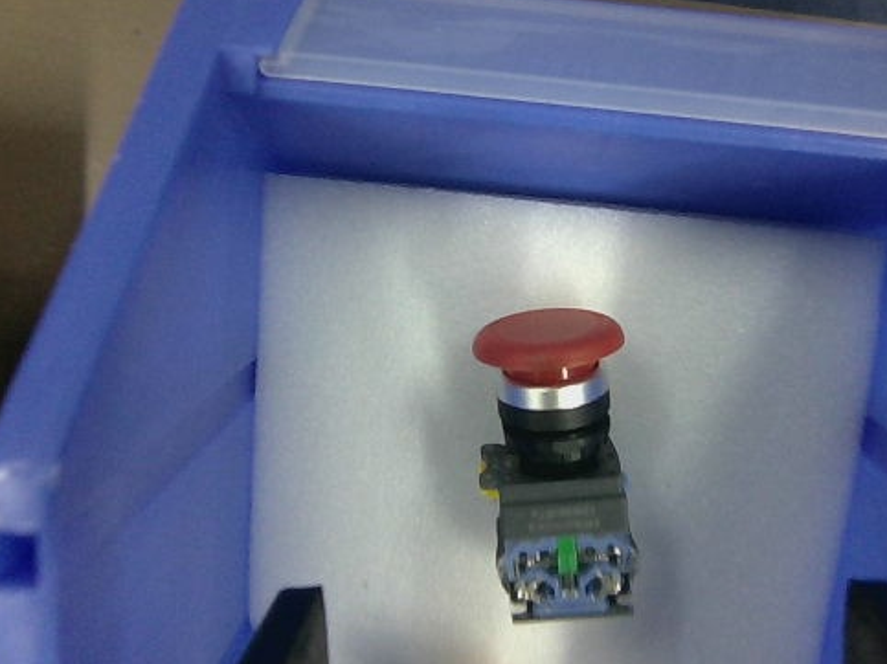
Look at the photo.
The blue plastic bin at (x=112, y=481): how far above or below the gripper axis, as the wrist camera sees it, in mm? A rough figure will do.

up by 26

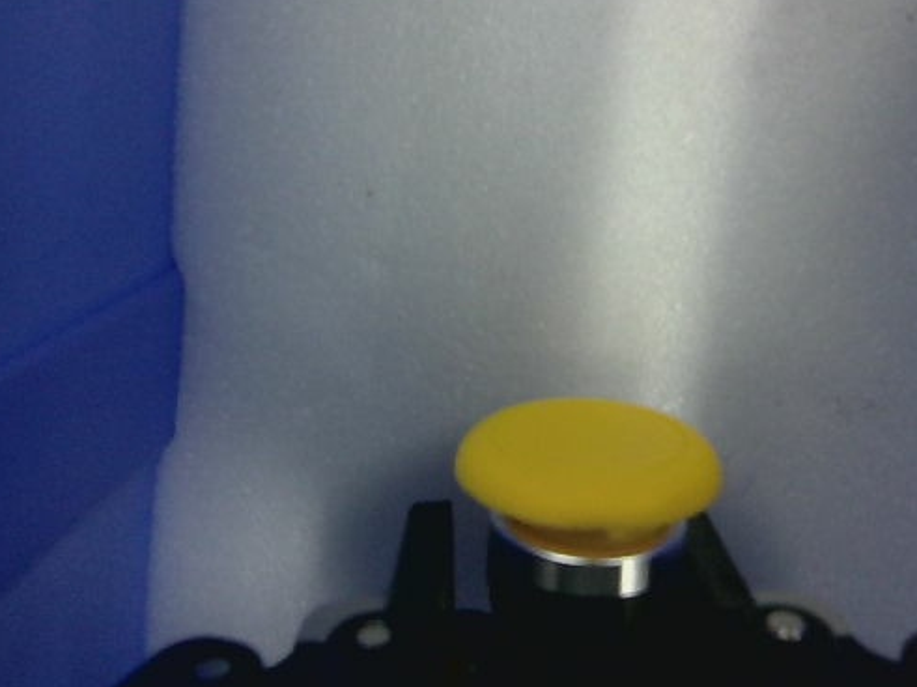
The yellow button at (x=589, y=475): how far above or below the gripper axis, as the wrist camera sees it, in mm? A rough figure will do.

up by 19

